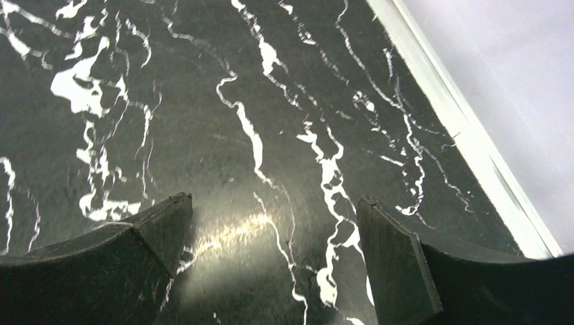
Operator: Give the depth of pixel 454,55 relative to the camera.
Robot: 0.271 m or so.
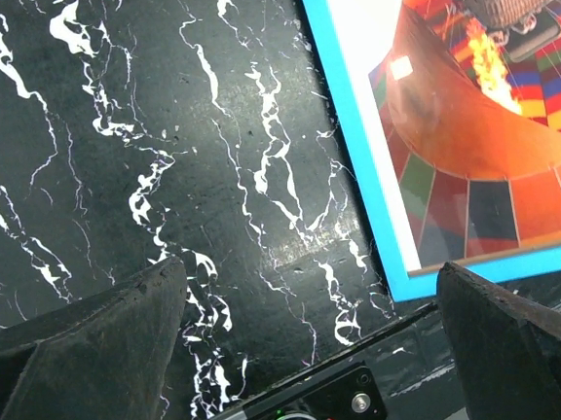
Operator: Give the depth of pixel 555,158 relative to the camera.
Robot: 0.356 m or so.
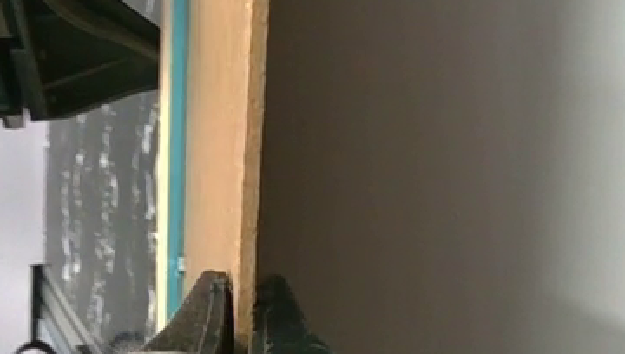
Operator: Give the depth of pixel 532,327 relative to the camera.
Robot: 0.200 m or so.
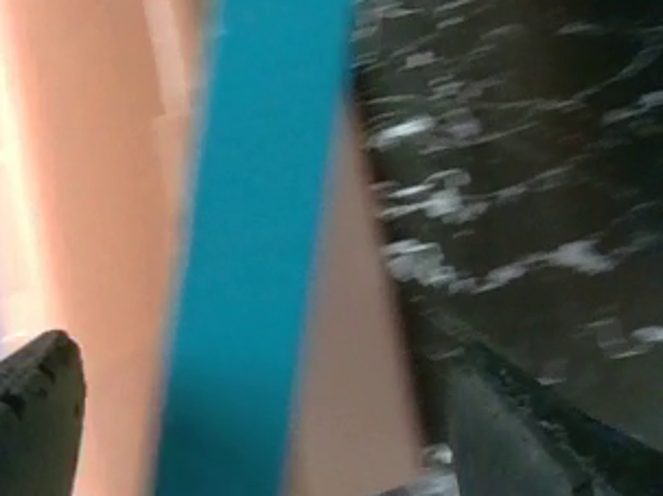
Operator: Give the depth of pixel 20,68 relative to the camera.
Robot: 0.511 m or so.
